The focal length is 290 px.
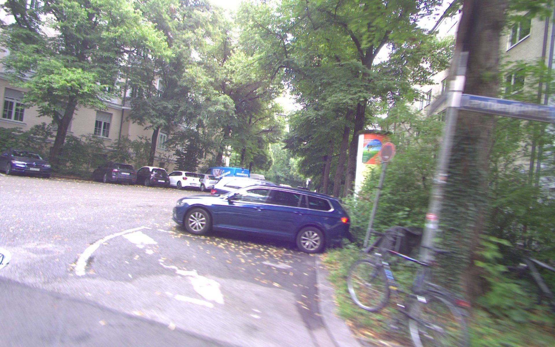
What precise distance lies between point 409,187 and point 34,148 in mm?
22852

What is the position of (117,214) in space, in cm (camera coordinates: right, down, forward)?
(-456, 91, 806)

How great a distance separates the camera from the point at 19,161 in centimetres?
1465

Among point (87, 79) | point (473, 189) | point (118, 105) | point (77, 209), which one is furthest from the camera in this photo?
point (118, 105)

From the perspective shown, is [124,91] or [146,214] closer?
[146,214]

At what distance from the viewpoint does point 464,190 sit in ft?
12.2

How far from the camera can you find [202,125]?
22.7m

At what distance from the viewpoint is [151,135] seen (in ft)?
95.7

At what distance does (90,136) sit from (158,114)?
9820mm

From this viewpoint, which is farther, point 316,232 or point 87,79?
point 87,79

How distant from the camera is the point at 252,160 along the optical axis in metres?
44.8

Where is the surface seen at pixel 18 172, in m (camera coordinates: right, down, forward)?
(-13.35, -0.44, 14.61)

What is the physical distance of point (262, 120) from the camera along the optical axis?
47.7 meters

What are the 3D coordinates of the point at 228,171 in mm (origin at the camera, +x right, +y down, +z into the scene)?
(-4457, -798, 25107)

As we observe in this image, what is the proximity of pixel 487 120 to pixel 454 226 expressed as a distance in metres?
1.39

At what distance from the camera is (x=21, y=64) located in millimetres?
14522

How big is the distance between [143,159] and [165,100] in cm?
834

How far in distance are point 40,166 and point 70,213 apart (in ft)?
36.4

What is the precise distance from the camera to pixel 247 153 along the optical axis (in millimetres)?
44935

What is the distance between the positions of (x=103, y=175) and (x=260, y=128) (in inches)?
1352

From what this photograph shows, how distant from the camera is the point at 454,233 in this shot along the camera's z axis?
3.71 meters

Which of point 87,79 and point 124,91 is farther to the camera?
point 124,91

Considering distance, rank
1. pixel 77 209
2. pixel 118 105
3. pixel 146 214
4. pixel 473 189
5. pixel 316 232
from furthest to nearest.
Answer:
pixel 118 105 > pixel 146 214 > pixel 77 209 > pixel 316 232 > pixel 473 189
